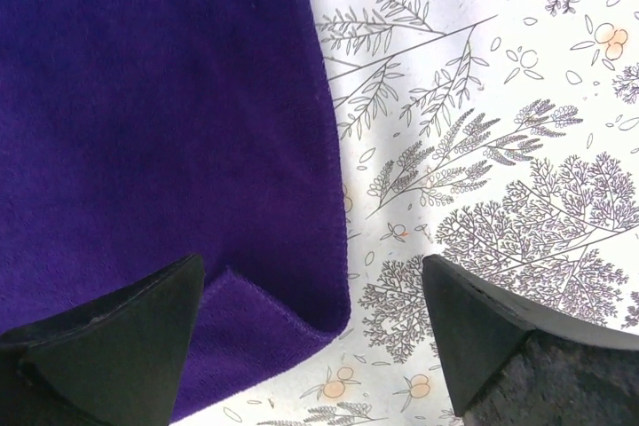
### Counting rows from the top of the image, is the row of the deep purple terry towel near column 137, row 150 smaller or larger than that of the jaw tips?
The row number is smaller for the deep purple terry towel near column 137, row 150.

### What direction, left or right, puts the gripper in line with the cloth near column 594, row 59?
Right, that's it.

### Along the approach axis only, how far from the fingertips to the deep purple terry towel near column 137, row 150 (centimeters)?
Roughly 4.4cm ahead of the tips.

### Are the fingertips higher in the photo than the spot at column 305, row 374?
Yes.

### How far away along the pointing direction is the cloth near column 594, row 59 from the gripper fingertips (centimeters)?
The cloth near column 594, row 59: 8.8cm.

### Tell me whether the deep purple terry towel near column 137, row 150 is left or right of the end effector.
Confirmed: left.

